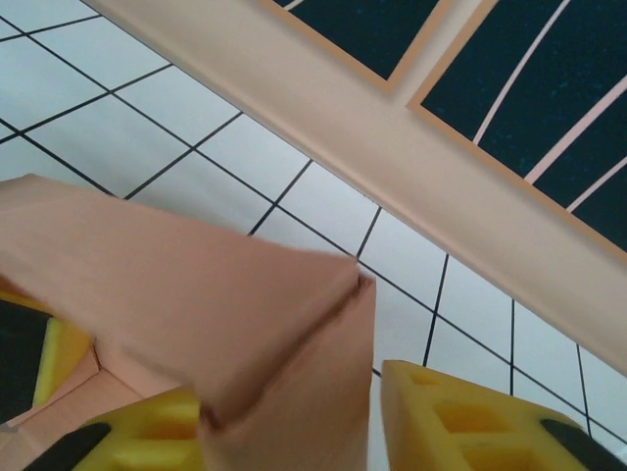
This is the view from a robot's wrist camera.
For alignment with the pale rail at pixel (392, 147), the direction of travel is right.
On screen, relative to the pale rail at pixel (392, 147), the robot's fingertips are lower.
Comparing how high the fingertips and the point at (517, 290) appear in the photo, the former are lower.
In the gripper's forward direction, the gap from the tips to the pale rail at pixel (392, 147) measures 38.3 centimeters.
